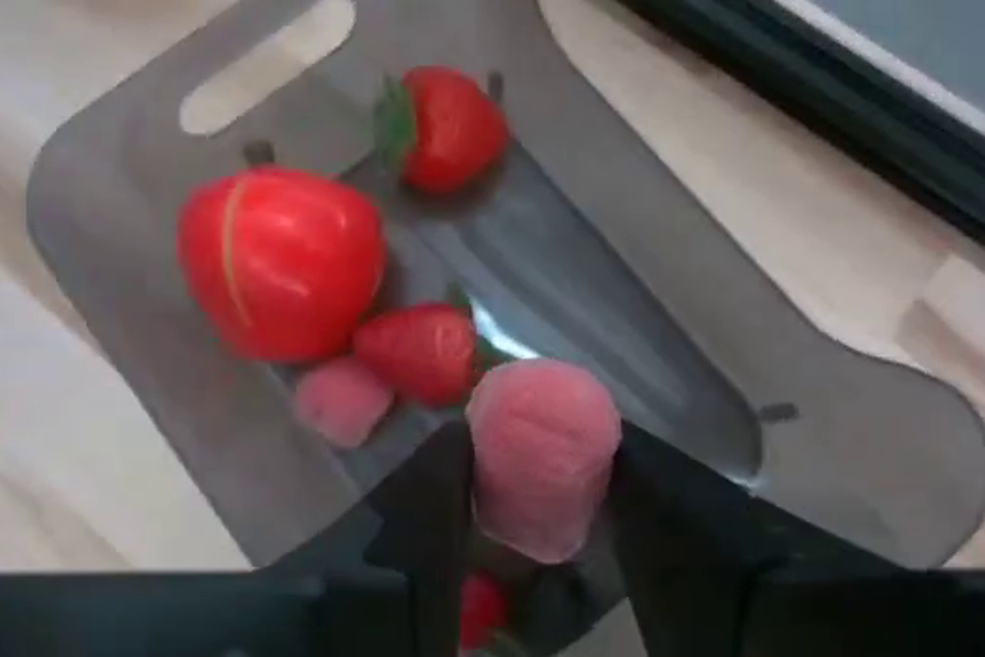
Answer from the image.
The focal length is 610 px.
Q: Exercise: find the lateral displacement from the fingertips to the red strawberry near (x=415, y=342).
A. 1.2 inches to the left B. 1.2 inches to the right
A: A. 1.2 inches to the left
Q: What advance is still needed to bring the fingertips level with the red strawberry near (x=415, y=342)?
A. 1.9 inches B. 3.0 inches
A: B. 3.0 inches
